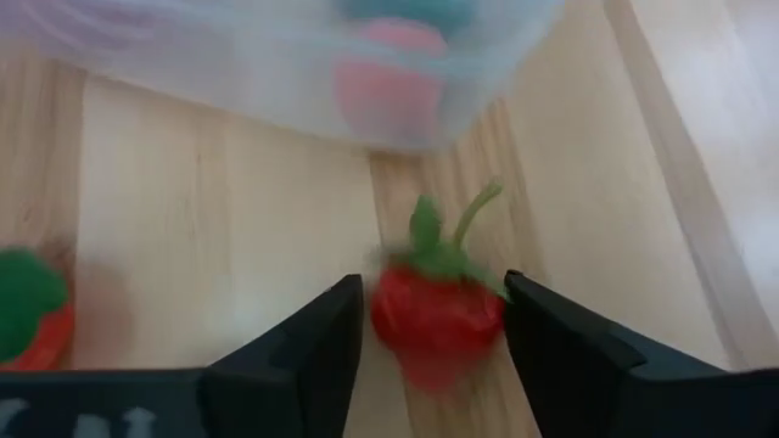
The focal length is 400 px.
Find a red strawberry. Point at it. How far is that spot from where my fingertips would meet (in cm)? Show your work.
Where the fingertips would meet: at (429, 292), depth ≈ 11.0 cm
Red strawberry: at (436, 314), depth ≈ 9.9 cm
Ahead = object depth - fingertip depth = 9.9 - 11.0 = -1.1 cm
Right of the fingertips ≈ 0.1 cm
Down from the fingertips ≈ 0.4 cm
Straight-line distance = √(ahead² + right² + down²) = √((-1.1)² + 0.1² + 0.4²) = 1.2 cm
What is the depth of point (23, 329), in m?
0.084
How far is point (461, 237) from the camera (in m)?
0.115
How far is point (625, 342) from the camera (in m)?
0.066
